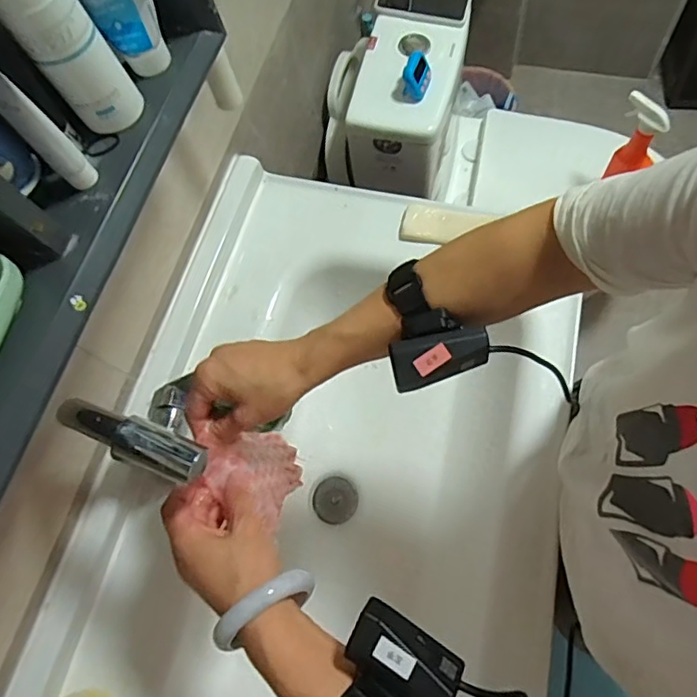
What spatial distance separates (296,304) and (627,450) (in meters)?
0.447

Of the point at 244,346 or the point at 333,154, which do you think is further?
the point at 333,154

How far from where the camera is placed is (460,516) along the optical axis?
29.93 inches

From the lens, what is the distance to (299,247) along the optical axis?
2.509ft

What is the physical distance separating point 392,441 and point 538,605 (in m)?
0.272

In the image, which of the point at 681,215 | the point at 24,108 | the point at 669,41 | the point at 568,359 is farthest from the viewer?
the point at 669,41

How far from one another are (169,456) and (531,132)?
1100mm

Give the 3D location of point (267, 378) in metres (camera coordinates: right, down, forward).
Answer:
(-0.060, 0.021, 0.435)

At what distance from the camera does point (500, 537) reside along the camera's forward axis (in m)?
0.746

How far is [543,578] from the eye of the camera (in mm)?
721

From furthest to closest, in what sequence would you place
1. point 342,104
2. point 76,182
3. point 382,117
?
1. point 342,104
2. point 382,117
3. point 76,182

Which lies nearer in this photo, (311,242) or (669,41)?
(311,242)

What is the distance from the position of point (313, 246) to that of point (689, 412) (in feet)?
1.725

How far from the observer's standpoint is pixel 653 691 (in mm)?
394

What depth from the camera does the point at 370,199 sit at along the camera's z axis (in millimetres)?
754

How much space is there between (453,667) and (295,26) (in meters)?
0.874

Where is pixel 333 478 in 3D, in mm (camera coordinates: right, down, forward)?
(-18, 174, 791)

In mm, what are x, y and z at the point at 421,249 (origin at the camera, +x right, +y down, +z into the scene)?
(100, -137, 730)

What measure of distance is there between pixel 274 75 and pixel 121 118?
0.494 meters

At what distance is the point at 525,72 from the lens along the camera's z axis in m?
1.752

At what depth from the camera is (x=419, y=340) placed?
380 millimetres

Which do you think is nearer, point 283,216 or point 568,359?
point 568,359

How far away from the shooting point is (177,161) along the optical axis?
0.658 m
